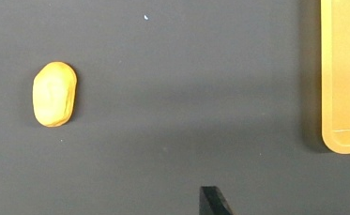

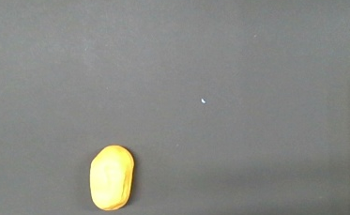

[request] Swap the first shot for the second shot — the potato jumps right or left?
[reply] right
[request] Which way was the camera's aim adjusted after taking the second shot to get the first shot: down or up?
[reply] down
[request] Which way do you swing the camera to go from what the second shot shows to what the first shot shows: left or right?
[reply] right
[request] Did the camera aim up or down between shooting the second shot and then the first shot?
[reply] down
